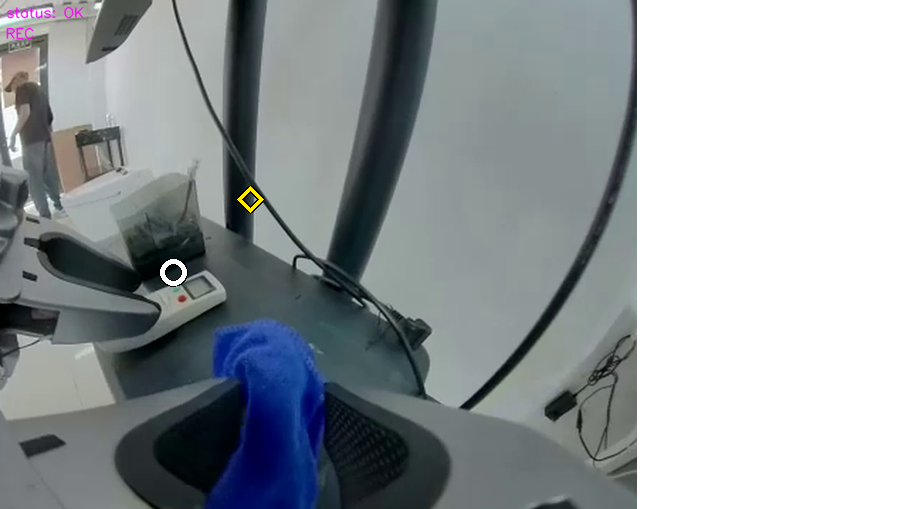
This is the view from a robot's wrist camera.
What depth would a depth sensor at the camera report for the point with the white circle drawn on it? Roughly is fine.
21 centimetres
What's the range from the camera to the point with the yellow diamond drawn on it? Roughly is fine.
31 centimetres
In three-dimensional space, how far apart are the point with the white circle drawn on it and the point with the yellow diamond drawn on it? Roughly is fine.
16 centimetres
